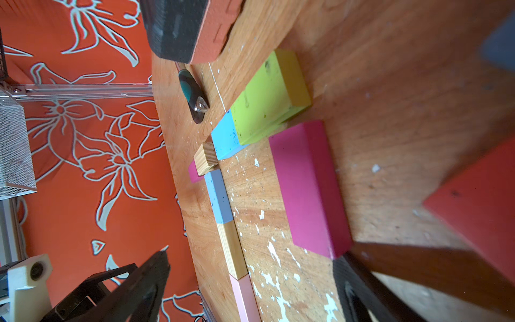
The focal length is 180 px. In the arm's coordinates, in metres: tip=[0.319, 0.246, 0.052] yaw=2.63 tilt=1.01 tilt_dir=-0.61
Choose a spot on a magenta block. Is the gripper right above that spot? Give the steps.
Magenta block: pixel (301, 152)
Spot straight below the gripper: (307, 229)
Offset right in the picture ≈ 0.002 m
Offset up in the picture ≈ 0.053 m
Picture right, in the arm's axes = (cos(yaw), sin(yaw)) = (cos(2.63), sin(2.63)) = (-0.872, 0.490)
Picture up, in the arm's axes = (-sin(yaw), cos(yaw)) = (-0.490, -0.872)
Move = offset right × picture right + offset up × picture up = 0.002 × (-0.872, 0.490) + 0.053 × (-0.490, -0.872) = (-0.028, -0.045) m
New position = tip + move = (0.319, 0.246) + (-0.028, -0.045) = (0.291, 0.201) m
Length of the move = √((-0.028)² + (-0.045)²) = 0.053 m
Lined up (within 0.02 m)? 0.053 ≥ 0.02, so no
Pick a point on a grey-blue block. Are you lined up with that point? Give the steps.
Grey-blue block: pixel (215, 185)
Spot straight below the gripper: (307, 229)
Offset right in the picture ≈ -0.129 m
Offset up in the picture ≈ -0.029 m, ignoring height (the point only appears above the landing spot because of the viewpoint)
Picture right, in the arm's axes = (cos(yaw), sin(yaw)) = (cos(2.63), sin(2.63)) = (-0.872, 0.490)
Picture up, in the arm's axes = (-sin(yaw), cos(yaw)) = (-0.490, -0.872)
Move = offset right × picture right + offset up × picture up = -0.129 × (-0.872, 0.490) + (-0.029) × (-0.490, -0.872) = (0.127, -0.038) m
New position = tip + move = (0.319, 0.246) + (0.127, -0.038) = (0.446, 0.208) m
Length of the move = √(0.127² + (-0.038)²) = 0.133 m
Lined up (within 0.02 m)? 0.133 ≥ 0.02, so no
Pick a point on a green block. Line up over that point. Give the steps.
Green block: pixel (274, 97)
Spot straight below the gripper: (307, 229)
Offset right in the picture ≈ -0.019 m
Offset up in the picture ≈ 0.074 m
Picture right, in the arm's axes = (cos(yaw), sin(yaw)) = (cos(2.63), sin(2.63)) = (-0.872, 0.490)
Picture up, in the arm's axes = (-sin(yaw), cos(yaw)) = (-0.490, -0.872)
Move = offset right × picture right + offset up × picture up = -0.019 × (-0.872, 0.490) + 0.074 × (-0.490, -0.872) = (-0.020, -0.074) m
New position = tip + move = (0.319, 0.246) + (-0.020, -0.074) = (0.299, 0.172) m
Length of the move = √((-0.020)² + (-0.074)²) = 0.077 m
Lined up before moving (within 0.02 m)? 0.077 ≥ 0.02, so no
